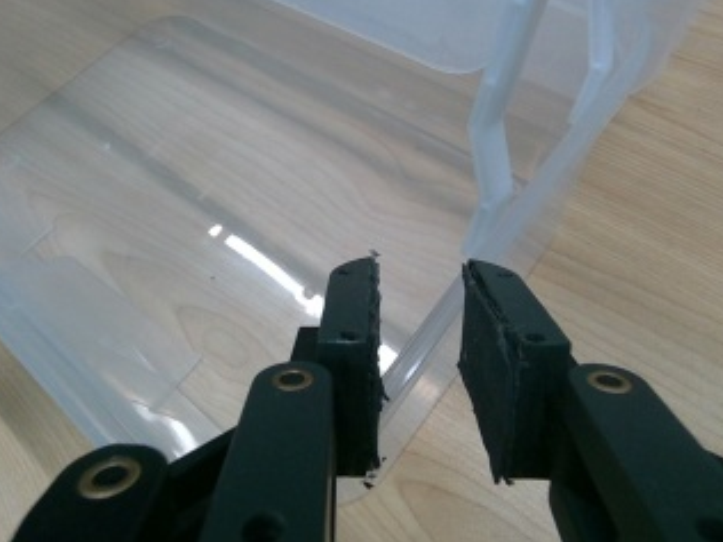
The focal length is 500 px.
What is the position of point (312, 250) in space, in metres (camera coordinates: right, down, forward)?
(-0.023, -0.010, 0.237)

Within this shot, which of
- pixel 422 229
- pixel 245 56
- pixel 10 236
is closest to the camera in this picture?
pixel 422 229

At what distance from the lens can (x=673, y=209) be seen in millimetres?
223

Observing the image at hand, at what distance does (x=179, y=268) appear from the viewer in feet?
0.797

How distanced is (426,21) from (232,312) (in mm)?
215

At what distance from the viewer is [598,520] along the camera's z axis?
64 millimetres

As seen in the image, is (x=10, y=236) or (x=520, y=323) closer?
(x=520, y=323)

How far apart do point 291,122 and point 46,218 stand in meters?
0.141

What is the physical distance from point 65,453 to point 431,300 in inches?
6.49

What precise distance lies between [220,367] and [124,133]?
0.165 metres

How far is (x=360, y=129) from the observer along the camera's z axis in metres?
0.270

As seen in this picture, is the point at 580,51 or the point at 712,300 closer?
the point at 712,300

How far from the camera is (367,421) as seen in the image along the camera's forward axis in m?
0.079

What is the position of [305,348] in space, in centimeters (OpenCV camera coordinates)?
(-1.0, 1.4, 8.8)

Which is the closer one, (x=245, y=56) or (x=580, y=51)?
(x=580, y=51)

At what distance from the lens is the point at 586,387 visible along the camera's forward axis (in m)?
0.068

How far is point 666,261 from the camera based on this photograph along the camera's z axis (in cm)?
21.1

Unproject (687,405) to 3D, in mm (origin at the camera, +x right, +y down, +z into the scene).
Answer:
(123, 51, 183)

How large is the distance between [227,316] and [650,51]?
0.268 meters

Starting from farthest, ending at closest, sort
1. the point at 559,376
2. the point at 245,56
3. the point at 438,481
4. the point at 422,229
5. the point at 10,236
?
the point at 245,56 → the point at 10,236 → the point at 422,229 → the point at 438,481 → the point at 559,376

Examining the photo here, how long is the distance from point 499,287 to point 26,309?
24.1 cm

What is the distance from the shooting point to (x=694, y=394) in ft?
0.606

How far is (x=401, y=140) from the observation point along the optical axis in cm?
26.2
